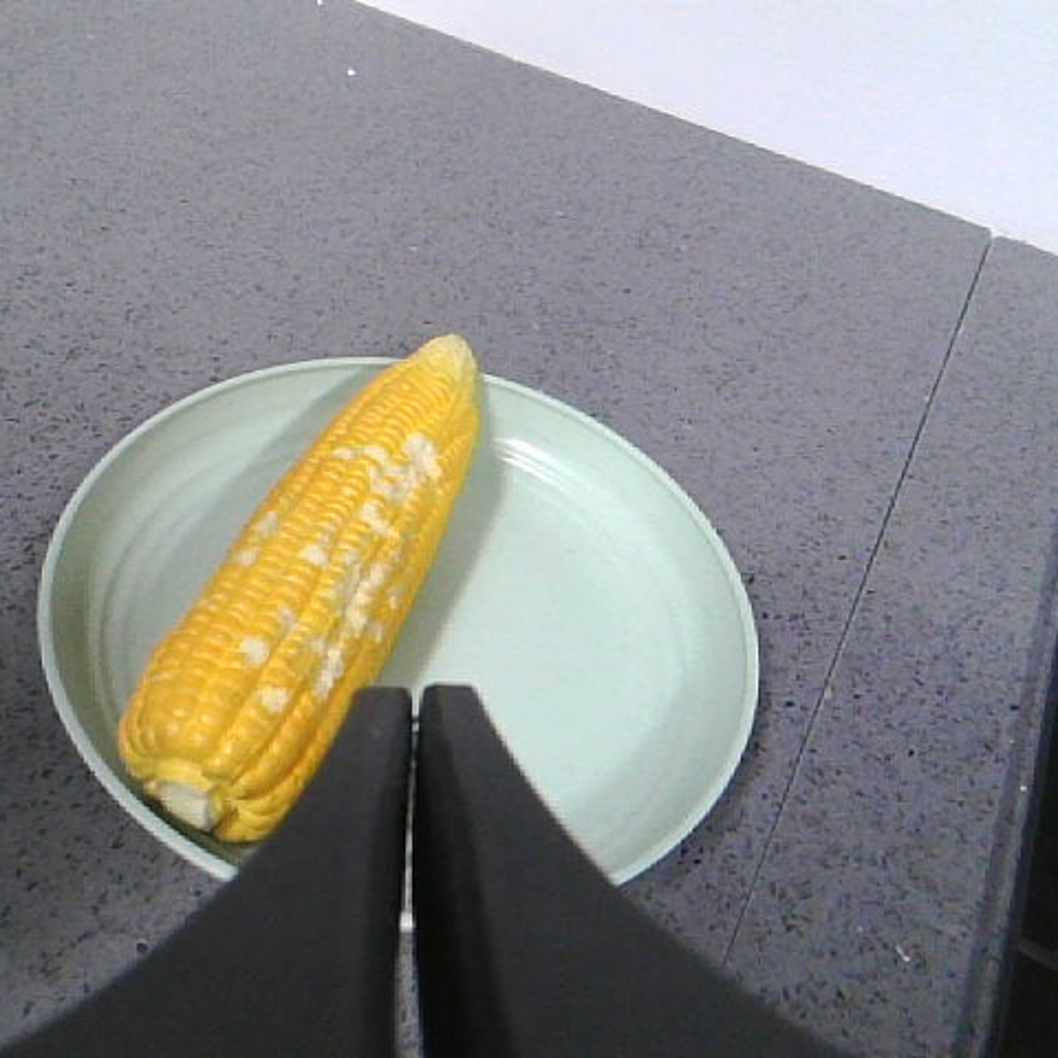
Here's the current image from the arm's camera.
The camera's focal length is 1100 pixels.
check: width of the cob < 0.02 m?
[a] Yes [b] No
[b]
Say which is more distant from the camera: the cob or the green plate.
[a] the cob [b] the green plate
[b]
